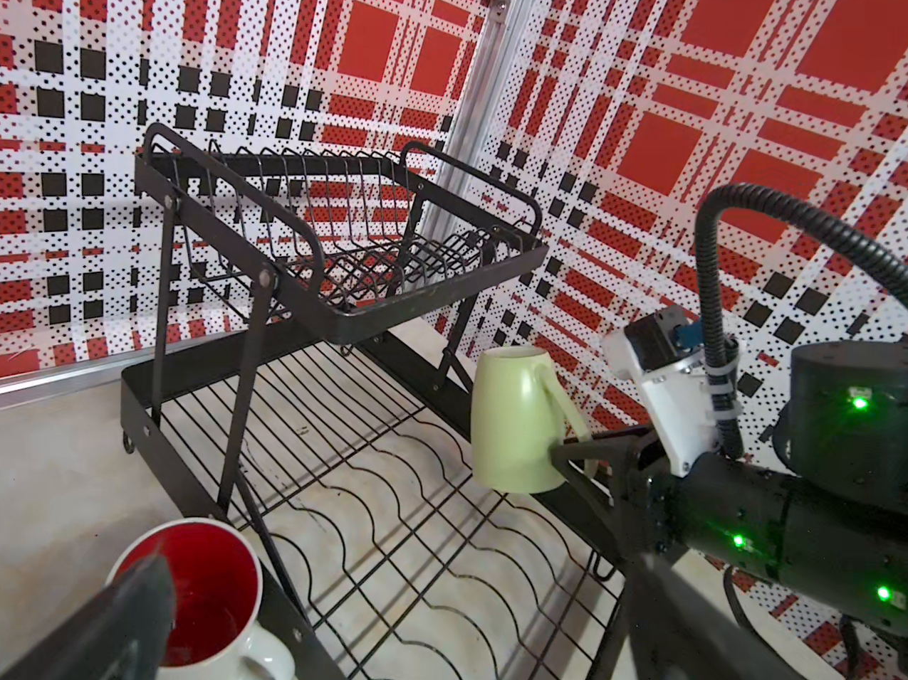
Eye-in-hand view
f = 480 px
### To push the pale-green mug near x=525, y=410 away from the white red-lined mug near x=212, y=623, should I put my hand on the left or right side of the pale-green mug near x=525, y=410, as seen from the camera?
Left.

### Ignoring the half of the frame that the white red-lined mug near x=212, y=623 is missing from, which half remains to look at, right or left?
Left.

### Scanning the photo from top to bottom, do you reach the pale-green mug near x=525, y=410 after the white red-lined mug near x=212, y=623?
No.

